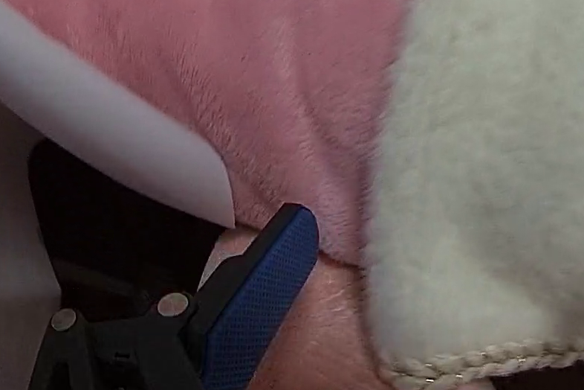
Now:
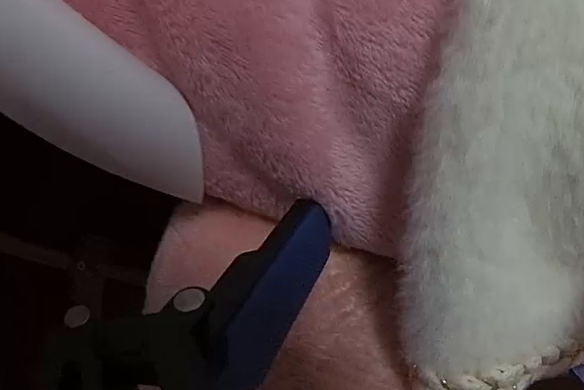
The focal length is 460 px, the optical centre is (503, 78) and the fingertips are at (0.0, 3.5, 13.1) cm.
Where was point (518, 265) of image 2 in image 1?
[451, 274]
